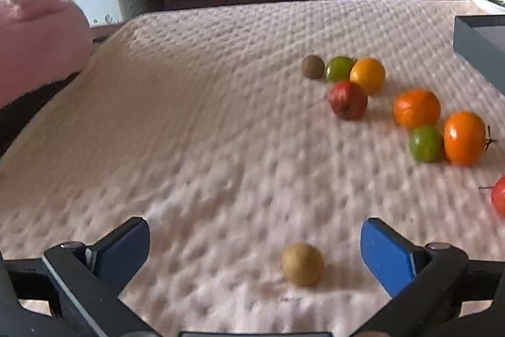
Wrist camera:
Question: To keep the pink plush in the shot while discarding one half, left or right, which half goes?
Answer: right

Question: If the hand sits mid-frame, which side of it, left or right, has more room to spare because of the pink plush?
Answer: right

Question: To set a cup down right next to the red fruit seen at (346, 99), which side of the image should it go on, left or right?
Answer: right

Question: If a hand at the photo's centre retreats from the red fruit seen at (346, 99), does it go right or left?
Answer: left

